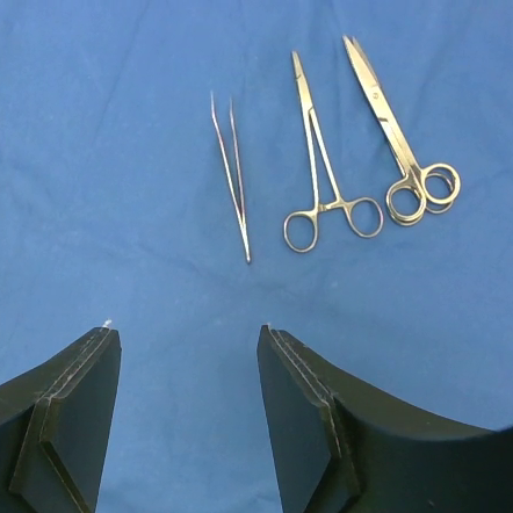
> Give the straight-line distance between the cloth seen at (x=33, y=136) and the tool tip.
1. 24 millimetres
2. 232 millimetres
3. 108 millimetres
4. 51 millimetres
2.
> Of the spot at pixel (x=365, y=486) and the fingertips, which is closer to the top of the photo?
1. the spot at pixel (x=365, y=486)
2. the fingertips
2.
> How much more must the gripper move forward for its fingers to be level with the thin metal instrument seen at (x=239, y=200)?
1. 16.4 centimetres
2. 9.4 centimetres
1.
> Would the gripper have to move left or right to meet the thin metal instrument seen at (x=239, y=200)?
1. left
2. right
2.
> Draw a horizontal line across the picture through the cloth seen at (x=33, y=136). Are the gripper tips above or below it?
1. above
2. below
2.
